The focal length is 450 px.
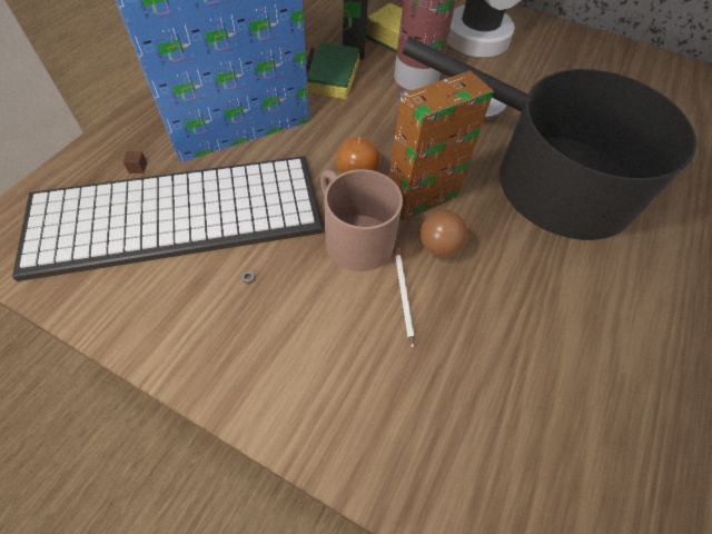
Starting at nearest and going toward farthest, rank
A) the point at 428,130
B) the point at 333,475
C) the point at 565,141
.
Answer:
the point at 333,475 → the point at 428,130 → the point at 565,141

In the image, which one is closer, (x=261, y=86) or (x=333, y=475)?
(x=333, y=475)

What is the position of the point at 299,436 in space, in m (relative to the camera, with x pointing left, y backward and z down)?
(0.055, -0.443, 0.167)

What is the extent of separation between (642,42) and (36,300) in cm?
106.5

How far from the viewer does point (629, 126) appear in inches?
24.65

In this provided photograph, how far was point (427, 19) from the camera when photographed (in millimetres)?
643

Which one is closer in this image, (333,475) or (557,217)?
(333,475)

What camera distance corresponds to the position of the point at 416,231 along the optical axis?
0.58 meters

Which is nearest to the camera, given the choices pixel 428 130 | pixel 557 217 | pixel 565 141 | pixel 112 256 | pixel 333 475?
pixel 333 475

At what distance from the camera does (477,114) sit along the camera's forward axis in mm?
494

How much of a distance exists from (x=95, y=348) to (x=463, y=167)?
0.47 meters

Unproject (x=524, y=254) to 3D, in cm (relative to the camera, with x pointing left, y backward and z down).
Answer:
(-21.4, -57.3, -1.6)

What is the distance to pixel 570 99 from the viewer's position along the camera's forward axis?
24.93 inches

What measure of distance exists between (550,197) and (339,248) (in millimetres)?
267

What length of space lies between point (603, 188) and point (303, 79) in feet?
1.34

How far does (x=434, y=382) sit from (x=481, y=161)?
34.5cm

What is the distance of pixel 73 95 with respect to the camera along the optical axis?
2126mm

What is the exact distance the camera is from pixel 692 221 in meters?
0.61

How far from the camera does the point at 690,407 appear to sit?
18.69 inches

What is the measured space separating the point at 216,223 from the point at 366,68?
40.2 centimetres

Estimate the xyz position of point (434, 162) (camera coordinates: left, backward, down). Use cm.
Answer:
(-9.1, -52.5, -12.1)

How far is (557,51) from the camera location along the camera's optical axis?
0.82m
